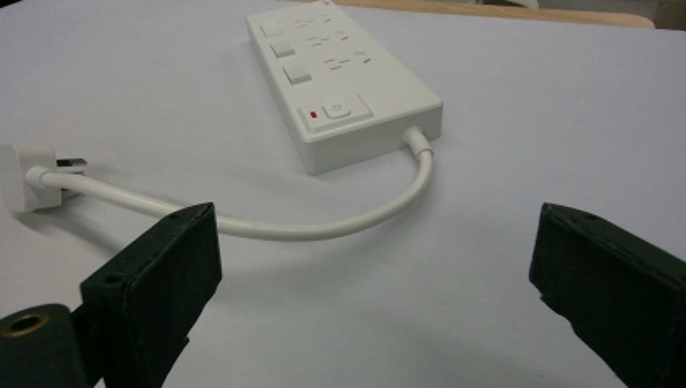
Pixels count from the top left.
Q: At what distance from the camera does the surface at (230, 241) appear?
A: 0.176 m
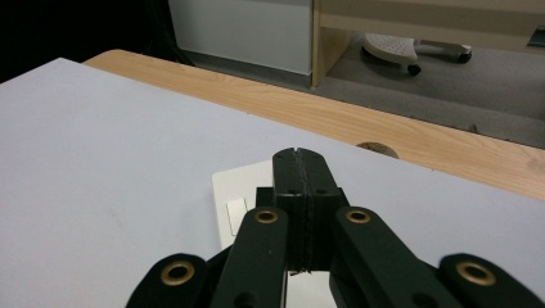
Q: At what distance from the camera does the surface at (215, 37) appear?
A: 1.611 m
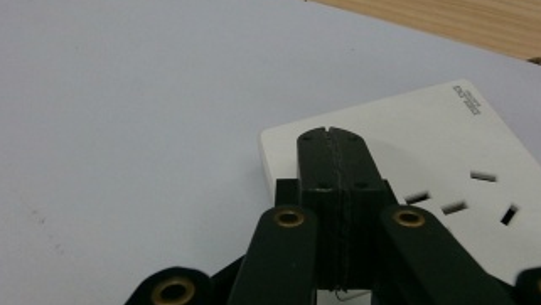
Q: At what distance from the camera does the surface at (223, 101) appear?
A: 0.176 m
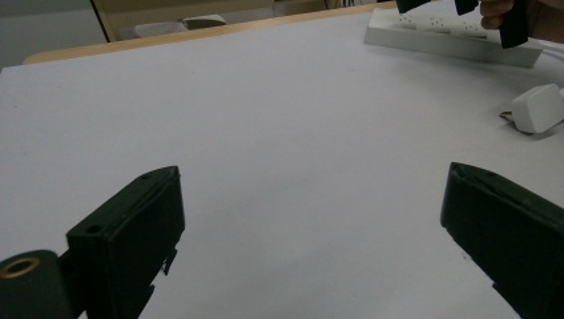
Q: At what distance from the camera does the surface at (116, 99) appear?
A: 0.300 m
